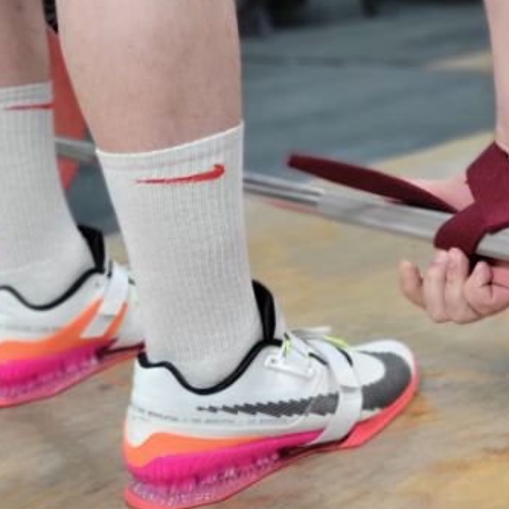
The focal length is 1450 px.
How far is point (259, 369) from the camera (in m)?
1.465
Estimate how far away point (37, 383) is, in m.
1.745
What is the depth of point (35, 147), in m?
1.679
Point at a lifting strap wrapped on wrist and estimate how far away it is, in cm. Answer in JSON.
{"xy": [483, 188], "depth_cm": 138.0}
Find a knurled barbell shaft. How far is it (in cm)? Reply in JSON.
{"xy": [427, 226], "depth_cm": 141.8}
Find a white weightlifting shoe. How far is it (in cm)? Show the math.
Position in the image: (258, 412)
Endpoints: (127, 460), (413, 357)
Size in the image = sqrt((413 - 127)^2 + (460 - 357)^2) = 304 px
Real size: about 31.1 cm
Distance = focal length * real size / size in the image = 1450 * 31.1 / 304 = 148.3 cm
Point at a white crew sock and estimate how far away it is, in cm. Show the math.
Position in the image: (189, 252)
Endpoints: (171, 148), (211, 383)
Size in the image = sqrt((211 - 171)^2 + (383 - 148)^2) = 238 px
Real size: about 22.6 cm
Distance = focal length * real size / size in the image = 1450 * 22.6 / 238 = 137.7 cm
